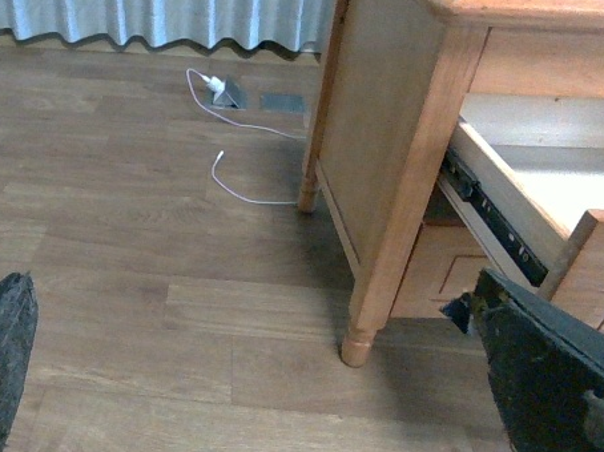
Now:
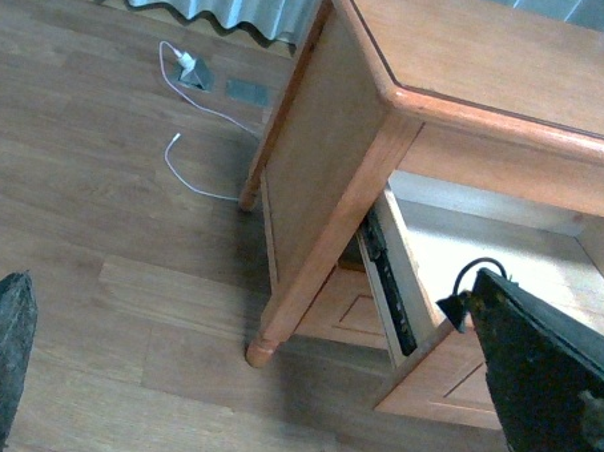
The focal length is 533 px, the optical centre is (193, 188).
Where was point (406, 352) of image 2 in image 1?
[536, 283]
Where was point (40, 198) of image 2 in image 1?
[93, 234]
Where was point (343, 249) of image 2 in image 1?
[427, 202]
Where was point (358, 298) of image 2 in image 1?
[456, 259]
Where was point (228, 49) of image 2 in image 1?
[255, 69]
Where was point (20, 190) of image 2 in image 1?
[72, 230]
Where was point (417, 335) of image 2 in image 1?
[544, 259]
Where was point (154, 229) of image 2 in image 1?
[215, 245]
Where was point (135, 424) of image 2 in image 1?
[232, 446]
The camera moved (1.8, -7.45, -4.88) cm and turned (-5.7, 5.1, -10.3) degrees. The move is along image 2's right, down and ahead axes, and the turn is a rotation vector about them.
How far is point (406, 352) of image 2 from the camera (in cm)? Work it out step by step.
Match in image 1: (536, 283)
Lens distortion: small
Without the rotation = (536, 283) rotated by (5.7, -5.1, 10.3) degrees = (451, 278)
Shift in y = 278 - 352 = -74 px
Pixels from centre = 278 - 188 = 90 px
Depth = (focal length * move down - pixels from centre * move ahead) / shift = (533 * (-7.45) - 90 * (-4.88)) / (-74) = (-3970.85 - (-439.2)) / (-74) = -3531.65 / (-74) = 47.7 cm
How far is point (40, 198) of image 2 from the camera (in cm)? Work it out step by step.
Match in image 1: (93, 234)
Lens distortion: small
Without the rotation = (93, 234) rotated by (5.7, -5.1, 10.3) degrees = (41, 158)
Shift in y = 158 - 198 = -40 px
Pixels from centre = 158 - 188 = -30 px
Depth = (focal length * move down - pixels from centre * move ahead) / shift = (533 * (-7.45) - (-30) * (-4.88)) / (-40) = (-3970.85 - 146.4) / (-40) = -4117.25 / (-40) = 102.9 cm
